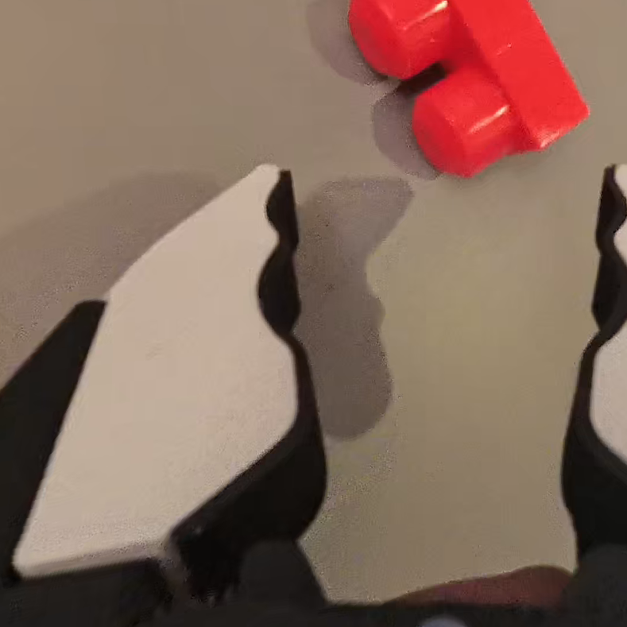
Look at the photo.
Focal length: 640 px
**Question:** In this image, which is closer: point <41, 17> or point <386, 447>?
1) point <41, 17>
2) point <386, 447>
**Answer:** 1

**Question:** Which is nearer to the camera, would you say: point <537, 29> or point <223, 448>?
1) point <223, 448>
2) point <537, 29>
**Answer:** 1

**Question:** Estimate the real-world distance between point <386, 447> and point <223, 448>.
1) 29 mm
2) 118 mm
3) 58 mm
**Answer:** 2

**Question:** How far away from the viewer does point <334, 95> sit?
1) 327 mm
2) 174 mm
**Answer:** 2

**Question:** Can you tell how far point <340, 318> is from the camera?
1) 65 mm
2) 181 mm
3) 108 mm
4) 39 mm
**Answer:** 2

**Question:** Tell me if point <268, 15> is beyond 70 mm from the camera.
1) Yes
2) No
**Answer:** 1

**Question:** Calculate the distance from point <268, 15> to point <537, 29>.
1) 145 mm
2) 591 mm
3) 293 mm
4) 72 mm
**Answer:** 4

